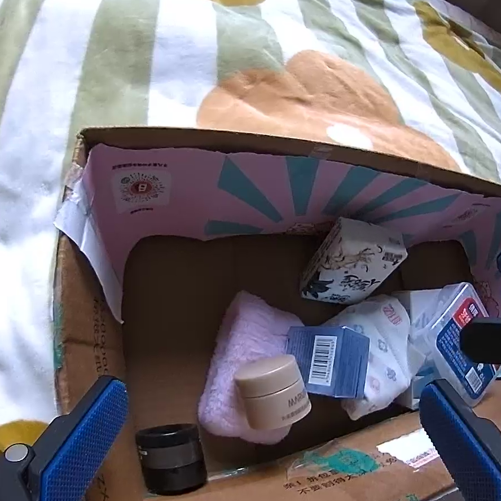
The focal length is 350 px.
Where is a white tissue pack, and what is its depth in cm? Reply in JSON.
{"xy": [354, 261], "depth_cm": 19.7}
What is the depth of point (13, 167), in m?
0.20
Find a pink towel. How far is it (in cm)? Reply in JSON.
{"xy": [244, 343], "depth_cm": 18.0}
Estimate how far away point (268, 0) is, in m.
0.37
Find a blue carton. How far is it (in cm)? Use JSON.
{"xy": [328, 354], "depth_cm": 17.4}
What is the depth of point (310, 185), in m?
0.18
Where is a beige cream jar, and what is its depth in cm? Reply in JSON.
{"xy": [273, 392], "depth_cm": 15.5}
